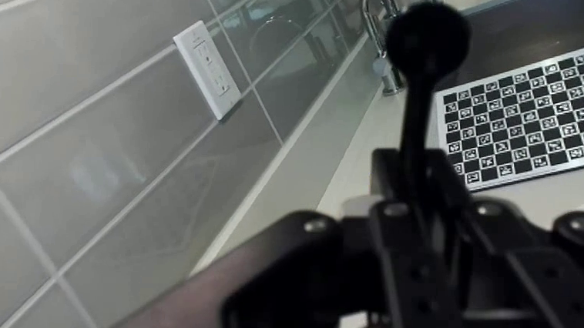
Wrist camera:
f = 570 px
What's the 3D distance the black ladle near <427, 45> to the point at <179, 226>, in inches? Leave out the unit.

19.2

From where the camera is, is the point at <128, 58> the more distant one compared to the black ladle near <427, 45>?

yes

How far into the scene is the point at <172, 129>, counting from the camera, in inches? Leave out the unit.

24.3

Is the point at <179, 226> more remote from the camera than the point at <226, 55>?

no

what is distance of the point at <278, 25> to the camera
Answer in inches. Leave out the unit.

34.9

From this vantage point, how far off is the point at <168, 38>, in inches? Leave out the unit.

25.3

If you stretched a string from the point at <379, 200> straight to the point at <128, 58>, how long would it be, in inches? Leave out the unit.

19.7

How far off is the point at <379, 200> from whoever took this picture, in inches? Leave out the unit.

5.3

